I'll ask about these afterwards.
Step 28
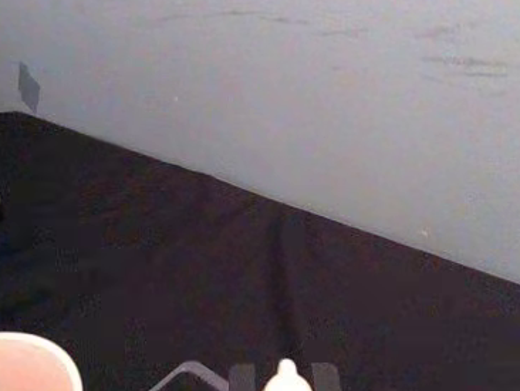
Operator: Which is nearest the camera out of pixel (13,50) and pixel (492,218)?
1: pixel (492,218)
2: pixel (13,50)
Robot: 1
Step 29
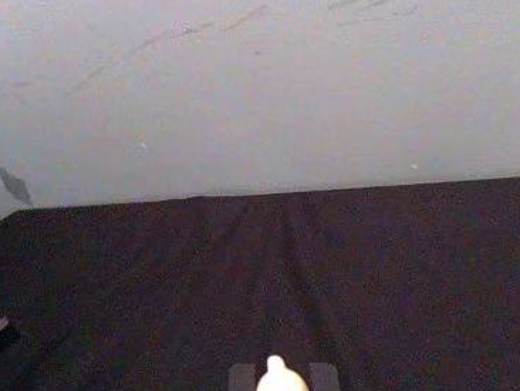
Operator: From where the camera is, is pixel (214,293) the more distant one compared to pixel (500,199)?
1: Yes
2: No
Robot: 1
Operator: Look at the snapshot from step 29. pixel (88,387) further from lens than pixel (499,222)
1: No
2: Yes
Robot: 2
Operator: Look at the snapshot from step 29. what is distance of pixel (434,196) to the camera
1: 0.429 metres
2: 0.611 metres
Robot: 1
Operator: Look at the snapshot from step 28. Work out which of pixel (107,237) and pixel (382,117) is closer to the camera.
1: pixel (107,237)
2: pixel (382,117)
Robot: 2
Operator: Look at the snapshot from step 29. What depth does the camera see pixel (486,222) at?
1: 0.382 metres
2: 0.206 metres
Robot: 1
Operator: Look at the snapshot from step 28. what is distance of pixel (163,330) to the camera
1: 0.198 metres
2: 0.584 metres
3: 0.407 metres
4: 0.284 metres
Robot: 3
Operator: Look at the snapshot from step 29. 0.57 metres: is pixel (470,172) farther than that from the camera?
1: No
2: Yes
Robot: 1
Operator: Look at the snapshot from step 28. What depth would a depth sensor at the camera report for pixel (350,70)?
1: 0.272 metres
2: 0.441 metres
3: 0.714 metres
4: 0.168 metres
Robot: 2
